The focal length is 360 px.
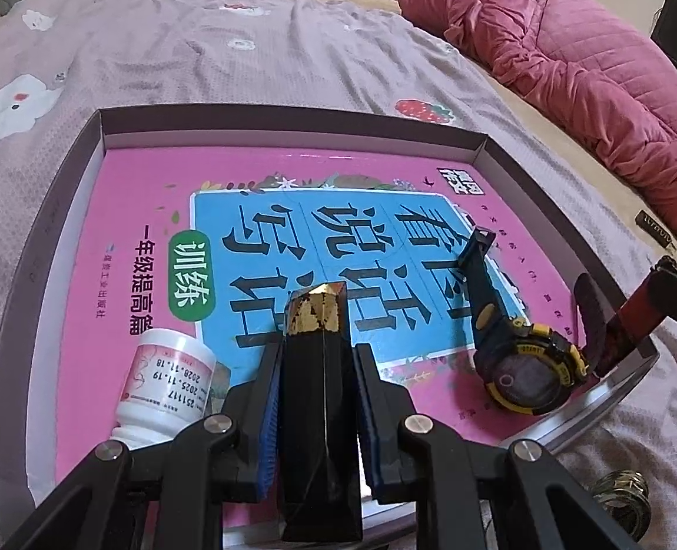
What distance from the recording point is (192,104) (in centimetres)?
19.2

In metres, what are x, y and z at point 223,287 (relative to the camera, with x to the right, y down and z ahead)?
(-0.049, 0.006, 0.148)

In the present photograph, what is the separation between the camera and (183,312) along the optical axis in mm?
136

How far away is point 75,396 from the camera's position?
98mm

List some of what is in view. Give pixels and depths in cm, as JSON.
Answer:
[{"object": "white bottle", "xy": [165, 392], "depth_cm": 8.9}, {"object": "pink book", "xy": [136, 204], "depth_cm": 16.5}, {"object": "black gold-tipped block", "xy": [321, 416], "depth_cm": 9.5}, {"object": "tray", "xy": [47, 227], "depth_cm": 11.5}]

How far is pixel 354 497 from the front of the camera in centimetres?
8.4

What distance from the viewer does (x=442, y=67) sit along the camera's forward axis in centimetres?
51.4

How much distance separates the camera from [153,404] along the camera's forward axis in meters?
0.09

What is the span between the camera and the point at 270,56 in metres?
0.35

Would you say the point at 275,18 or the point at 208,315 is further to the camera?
the point at 275,18

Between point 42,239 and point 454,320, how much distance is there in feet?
0.62

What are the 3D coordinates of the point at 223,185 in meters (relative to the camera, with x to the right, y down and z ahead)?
(-0.064, -0.050, 0.192)

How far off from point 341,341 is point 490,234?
0.12 metres

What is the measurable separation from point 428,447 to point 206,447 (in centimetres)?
4.9

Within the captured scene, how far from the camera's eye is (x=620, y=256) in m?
0.29

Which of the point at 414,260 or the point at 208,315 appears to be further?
the point at 414,260

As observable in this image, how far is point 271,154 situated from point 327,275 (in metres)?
0.10
